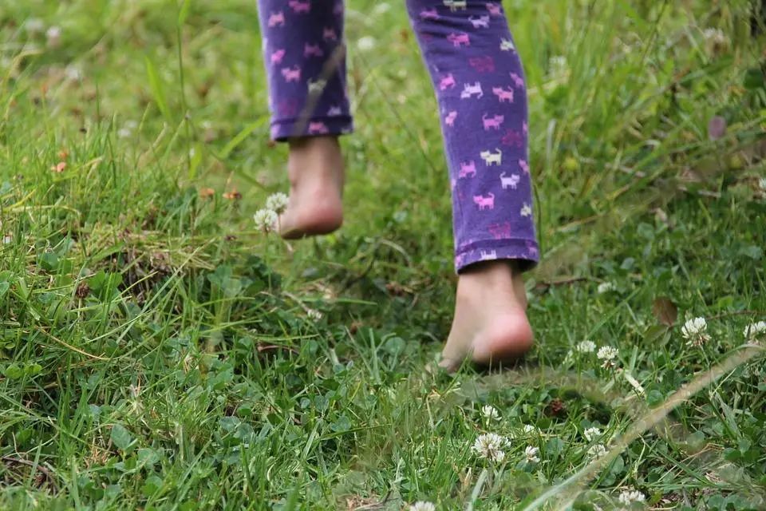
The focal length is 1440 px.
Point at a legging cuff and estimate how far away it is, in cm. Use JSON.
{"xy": [499, 252], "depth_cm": 116.0}
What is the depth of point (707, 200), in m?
1.428
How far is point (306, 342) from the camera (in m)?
1.189
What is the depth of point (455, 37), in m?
1.179
